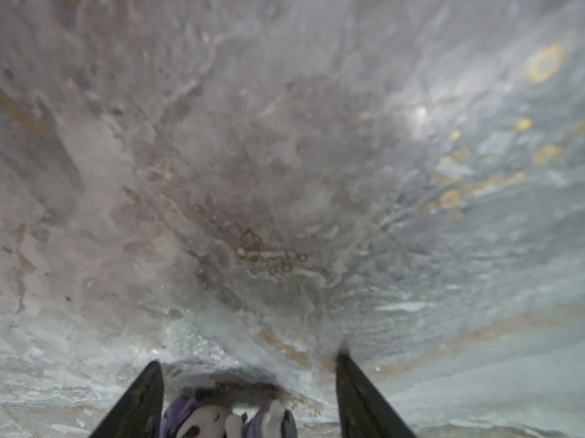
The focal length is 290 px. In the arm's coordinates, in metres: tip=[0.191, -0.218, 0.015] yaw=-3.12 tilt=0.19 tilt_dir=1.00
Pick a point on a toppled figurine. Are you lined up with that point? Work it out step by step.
Toppled figurine: at (215, 431)
Where the gripper would land: (252, 358)
Gap right in the image: about -0.012 m
Gap up in the image: about -0.025 m
Image right, in the arm's axes = (cos(yaw), sin(yaw)) = (cos(-3.12), sin(-3.12)) = (-1.000, -0.022)
Image up, in the arm's axes = (-sin(yaw), cos(yaw)) = (0.022, -1.000)
Move = gap right * image right + gap up * image up = -0.012 * (-1.000, -0.022) + (-0.025) * (0.022, -1.000) = (0.011, 0.025) m
New position = tip + move = (0.191, -0.218) + (0.011, 0.025) = (0.202, -0.193) m
Distance to move = sqrt(0.011^2 + 0.025^2) = 0.027 m
Lined up (within 0.02 m)? 0.027 >= 0.02, so no
